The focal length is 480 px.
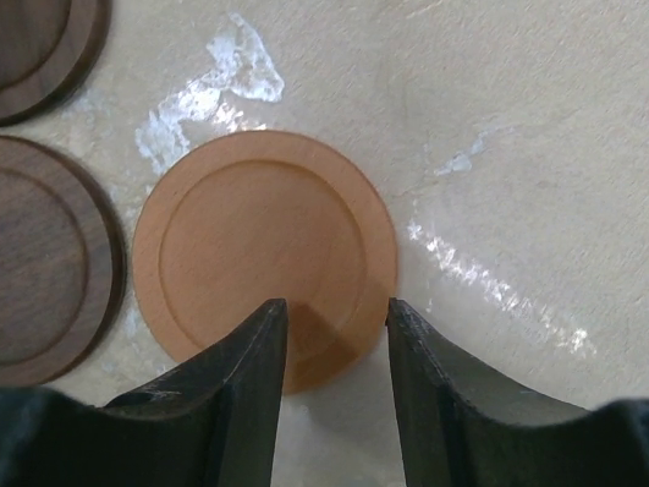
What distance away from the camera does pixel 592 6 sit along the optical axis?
156mm

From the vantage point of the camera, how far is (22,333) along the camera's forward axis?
0.560 feet

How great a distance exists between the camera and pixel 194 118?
0.168 meters

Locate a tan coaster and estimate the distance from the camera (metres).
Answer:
[264,246], 0.163 metres

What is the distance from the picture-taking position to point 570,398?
161 mm

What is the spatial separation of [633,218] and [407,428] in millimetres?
113

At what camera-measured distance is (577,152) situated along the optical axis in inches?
6.22

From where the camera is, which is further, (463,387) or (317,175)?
(317,175)

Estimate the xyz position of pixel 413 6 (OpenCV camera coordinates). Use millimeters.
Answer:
(30, -79, 161)

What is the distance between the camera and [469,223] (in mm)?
162

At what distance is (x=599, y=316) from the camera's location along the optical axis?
0.159 meters

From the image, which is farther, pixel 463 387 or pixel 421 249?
pixel 421 249

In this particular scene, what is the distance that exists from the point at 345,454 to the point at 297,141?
110mm

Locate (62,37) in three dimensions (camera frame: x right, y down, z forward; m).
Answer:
(-0.088, -0.069, 0.165)

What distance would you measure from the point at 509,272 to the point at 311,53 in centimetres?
10.0

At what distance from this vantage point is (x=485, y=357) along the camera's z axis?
6.42 inches

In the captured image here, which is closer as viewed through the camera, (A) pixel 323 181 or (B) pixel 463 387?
(B) pixel 463 387

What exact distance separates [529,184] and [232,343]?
11.3cm
